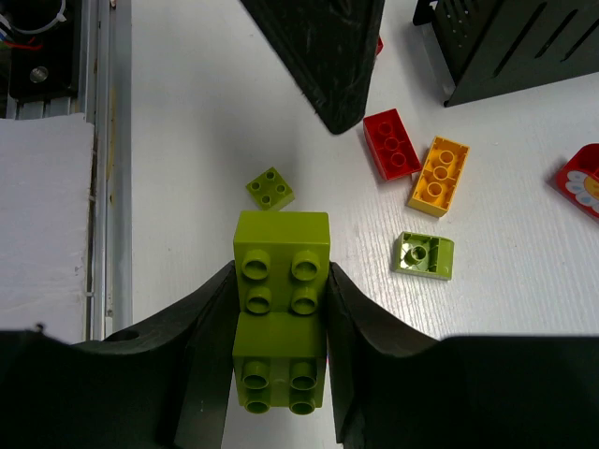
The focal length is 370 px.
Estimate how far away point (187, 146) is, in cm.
36.4
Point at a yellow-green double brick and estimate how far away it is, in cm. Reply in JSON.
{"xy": [281, 309], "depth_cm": 13.2}
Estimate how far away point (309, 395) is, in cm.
13.3
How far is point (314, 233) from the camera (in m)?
0.123
